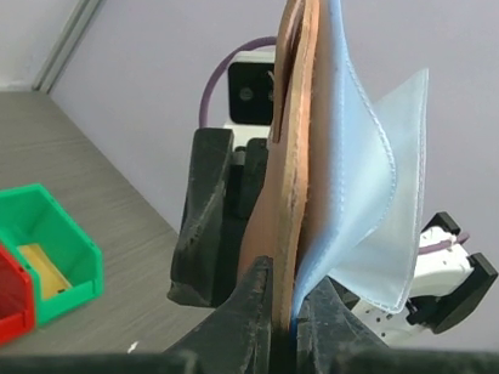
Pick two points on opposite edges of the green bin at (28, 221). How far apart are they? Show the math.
Actual size ≈ 18.5 cm
Edge pixels: (12, 188), (79, 305)
Apparent size = √((79 - 12)² + (305 - 188)²) = 135 px
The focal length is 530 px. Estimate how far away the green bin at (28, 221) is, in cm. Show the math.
Distance from the camera = focal length × actual size / apparent size = 530 × 18.5 / 135 = 72.6 cm
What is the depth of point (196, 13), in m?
0.964
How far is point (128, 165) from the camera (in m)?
1.069
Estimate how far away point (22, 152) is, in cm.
90.9
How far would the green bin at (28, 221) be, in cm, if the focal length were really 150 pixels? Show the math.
Distance from the camera = focal length × actual size / apparent size = 150 × 18.5 / 135 = 20.6 cm
